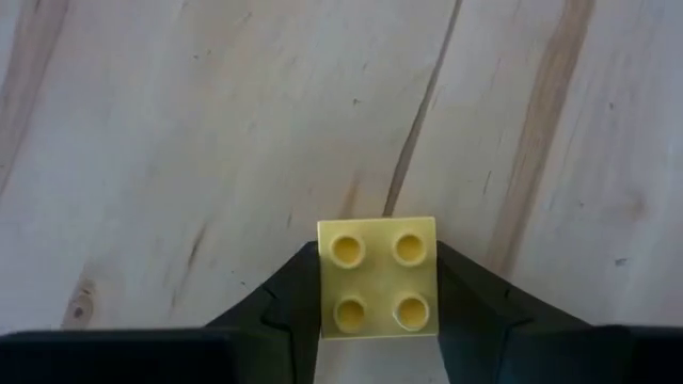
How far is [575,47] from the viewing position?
0.109 metres

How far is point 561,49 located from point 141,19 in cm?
13.1

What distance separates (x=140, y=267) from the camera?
0.334ft

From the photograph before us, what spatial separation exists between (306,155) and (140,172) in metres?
0.050

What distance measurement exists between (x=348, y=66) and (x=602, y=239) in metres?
0.096

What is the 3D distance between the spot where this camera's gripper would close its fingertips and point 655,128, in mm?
98

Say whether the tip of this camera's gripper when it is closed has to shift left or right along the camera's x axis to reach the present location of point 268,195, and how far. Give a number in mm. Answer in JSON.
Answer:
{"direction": "left", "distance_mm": 33}

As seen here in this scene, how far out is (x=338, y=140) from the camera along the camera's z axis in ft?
0.346

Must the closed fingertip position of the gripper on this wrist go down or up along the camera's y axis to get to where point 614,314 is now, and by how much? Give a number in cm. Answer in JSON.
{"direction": "down", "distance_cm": 1.8}

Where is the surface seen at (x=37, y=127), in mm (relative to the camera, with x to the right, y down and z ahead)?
(-91, -20, 102)

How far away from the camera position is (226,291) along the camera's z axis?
0.337ft

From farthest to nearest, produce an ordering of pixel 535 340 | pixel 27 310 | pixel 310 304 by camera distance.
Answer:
pixel 27 310, pixel 310 304, pixel 535 340

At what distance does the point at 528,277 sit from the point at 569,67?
68 millimetres

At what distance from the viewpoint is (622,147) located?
109 mm

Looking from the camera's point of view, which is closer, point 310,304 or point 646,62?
point 310,304

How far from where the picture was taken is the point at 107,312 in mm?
101

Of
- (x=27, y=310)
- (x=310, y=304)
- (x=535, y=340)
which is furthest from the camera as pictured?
(x=27, y=310)

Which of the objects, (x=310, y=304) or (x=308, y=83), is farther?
(x=308, y=83)

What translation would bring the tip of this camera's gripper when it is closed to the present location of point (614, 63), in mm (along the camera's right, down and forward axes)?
(76, -61, 0)

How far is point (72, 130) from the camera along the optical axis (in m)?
0.102

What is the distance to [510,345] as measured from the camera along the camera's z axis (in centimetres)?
5.8

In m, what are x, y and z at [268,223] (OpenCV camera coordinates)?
(-0.023, 0.008, 0.104)

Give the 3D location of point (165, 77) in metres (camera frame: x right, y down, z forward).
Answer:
(-0.054, -0.036, 0.104)

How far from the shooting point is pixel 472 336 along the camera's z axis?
72mm

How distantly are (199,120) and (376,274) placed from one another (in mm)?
69

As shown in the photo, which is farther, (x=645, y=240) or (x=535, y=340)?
(x=645, y=240)

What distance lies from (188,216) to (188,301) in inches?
1.00
